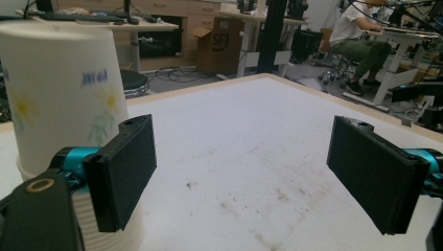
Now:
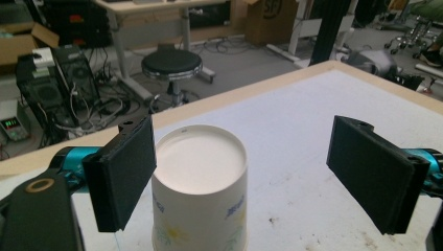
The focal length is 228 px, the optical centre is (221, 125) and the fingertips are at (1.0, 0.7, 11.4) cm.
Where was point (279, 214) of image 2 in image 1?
[198, 180]
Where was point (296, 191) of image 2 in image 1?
[217, 162]
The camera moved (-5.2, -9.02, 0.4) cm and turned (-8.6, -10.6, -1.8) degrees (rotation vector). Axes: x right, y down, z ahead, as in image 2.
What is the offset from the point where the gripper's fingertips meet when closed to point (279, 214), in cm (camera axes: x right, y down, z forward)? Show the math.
In image 1: (198, 180)
Lens distortion: small
With the camera's turn undone = (198, 180) rotated by (8.6, 10.6, 1.8) degrees = (239, 145)
Disparity in y = 145 - 214 = -69 px
Pixels from centre = 145 - 125 = 20 px
Depth = (focal length * move down - pixels from centre * move ahead) / disparity = (228 * (-9.02) - 20 * 0.4) / (-69) = (-2056.56 - 8) / (-69) = -2064.56 / (-69) = 29.9 cm
Right of the camera ≈ 7.7 cm
Down from the camera ≈ 11.9 cm
From the fingertips = (right, down, depth) - fingertips = (7.7, 11.9, 29.9) - (1.0, 0.7, 11.4) = (6.7, 11.2, 18.5) cm
Would the fingertips close on that exact spot? no
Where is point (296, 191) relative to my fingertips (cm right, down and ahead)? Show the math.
In image 1: (217, 162)
Lens distortion: small
With the camera's turn undone = (217, 162) rotated by (8.6, 10.6, 1.8) degrees = (259, 128)
Disparity in y = 128 - 191 = -63 px
Pixels from centre = 128 - 125 = 3 px
Depth = (focal length * move down - pixels from centre * move ahead) / disparity = (228 * (-9.02) - 3 * 0.4) / (-63) = (-2056.56 - 1.2) / (-63) = -2057.76 / (-63) = 32.7 cm
Right of the camera = (x - centre x) * depth / focal length = (296 - 221) * 32.7 / 228 = 10.8 cm
Down from the camera = (y - centre y) * depth / focal length = (191 - 125) * 32.7 / 228 = 9.5 cm
From the fingertips = (right, down, depth) - fingertips = (10.8, 9.5, 32.7) - (1.0, 0.7, 11.4) = (9.8, 8.8, 21.3) cm
Would the fingertips close on that exact spot? no
